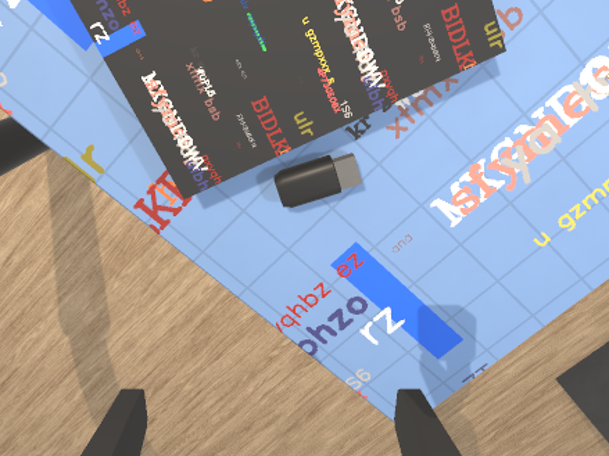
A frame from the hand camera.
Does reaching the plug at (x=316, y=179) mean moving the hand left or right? right
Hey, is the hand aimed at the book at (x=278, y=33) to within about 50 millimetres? no
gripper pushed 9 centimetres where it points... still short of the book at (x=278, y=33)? yes
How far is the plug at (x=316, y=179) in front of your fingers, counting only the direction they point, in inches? 7.4 inches
